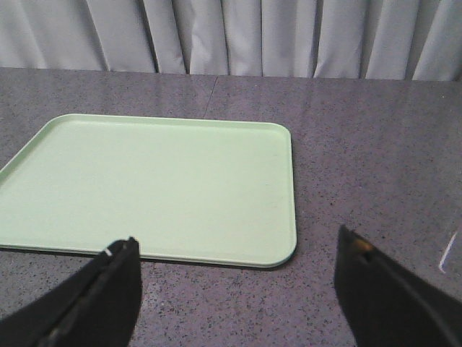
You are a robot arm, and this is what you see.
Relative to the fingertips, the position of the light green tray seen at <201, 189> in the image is higher.
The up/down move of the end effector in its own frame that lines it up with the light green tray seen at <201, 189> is 11.3 cm down.
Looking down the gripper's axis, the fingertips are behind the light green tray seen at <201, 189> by 30.6 cm.
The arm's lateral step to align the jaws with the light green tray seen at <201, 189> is 4.0 cm to the left.
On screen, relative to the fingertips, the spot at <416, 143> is higher.
